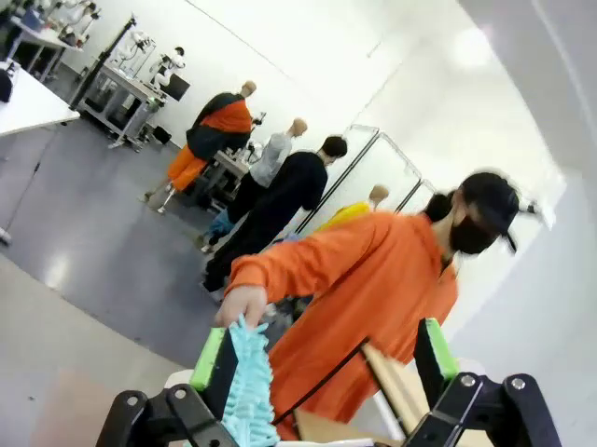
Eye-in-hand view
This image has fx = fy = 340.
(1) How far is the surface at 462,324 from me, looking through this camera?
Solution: Approximately 1.958 m.
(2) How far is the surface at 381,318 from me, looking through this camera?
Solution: Approximately 0.778 m.
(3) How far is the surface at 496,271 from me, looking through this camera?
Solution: Approximately 1.941 m.
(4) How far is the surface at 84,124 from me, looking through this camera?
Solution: Approximately 3.794 m.
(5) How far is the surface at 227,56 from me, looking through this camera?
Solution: Approximately 5.273 m.
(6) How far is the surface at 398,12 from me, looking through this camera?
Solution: Approximately 5.252 m.
